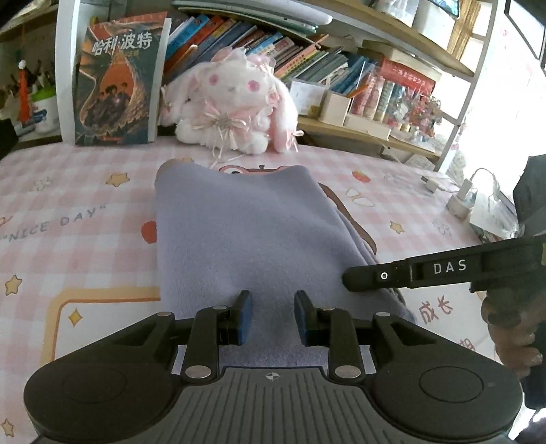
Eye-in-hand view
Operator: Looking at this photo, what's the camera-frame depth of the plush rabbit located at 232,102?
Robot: The z-distance from the camera to the plush rabbit located at 232,102 is 34.6 cm.
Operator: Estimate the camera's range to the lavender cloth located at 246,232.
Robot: As far as I can tell, the lavender cloth located at 246,232 is 19.4 cm from the camera.
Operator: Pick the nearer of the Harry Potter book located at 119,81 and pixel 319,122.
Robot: Comparing the Harry Potter book located at 119,81 and pixel 319,122, the smaller distance from the camera belongs to the Harry Potter book located at 119,81.
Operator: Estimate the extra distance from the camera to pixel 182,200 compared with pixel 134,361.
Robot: The front-to-back separation from pixel 134,361 back to pixel 182,200 is 15.1 cm.
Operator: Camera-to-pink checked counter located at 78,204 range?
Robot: Measured from the camera, the pink checked counter located at 78,204 is 24.6 cm away.
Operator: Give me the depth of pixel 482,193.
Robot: As far as I can tell, pixel 482,193 is 40.5 cm from the camera.
